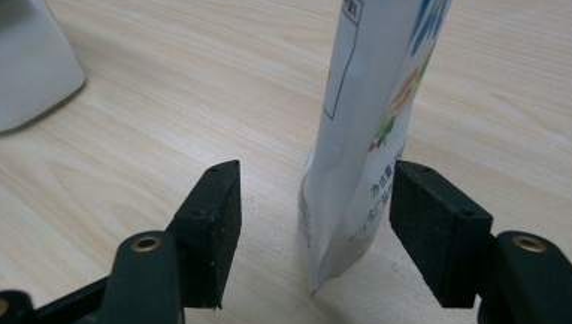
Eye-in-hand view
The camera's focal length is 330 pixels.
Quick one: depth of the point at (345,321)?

That's 12.8 centimetres.

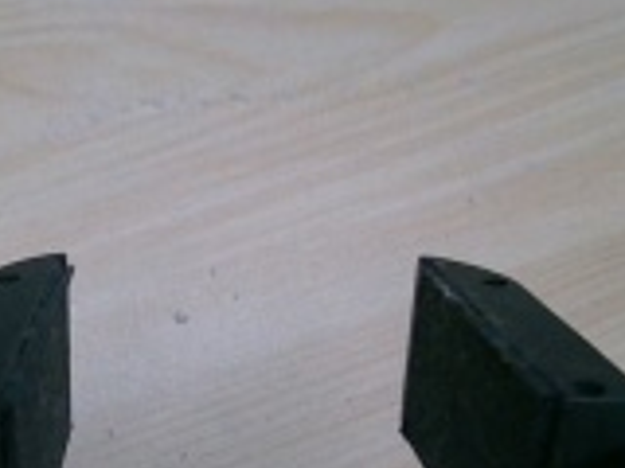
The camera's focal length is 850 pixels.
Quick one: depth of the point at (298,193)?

That's 19.1 centimetres.

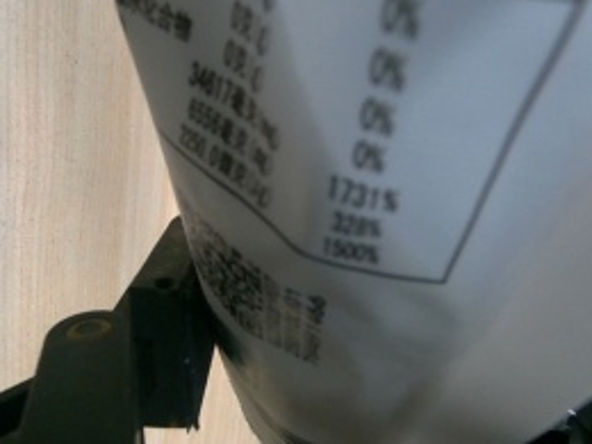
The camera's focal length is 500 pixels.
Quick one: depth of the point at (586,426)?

That's 6.4 centimetres.

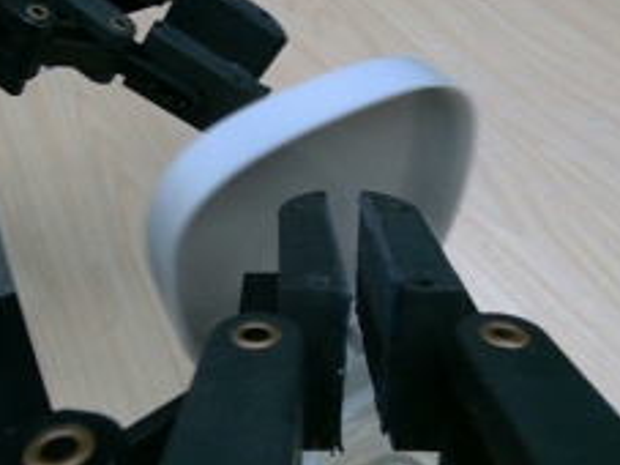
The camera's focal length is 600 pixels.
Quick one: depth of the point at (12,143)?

That's 34.5 centimetres.

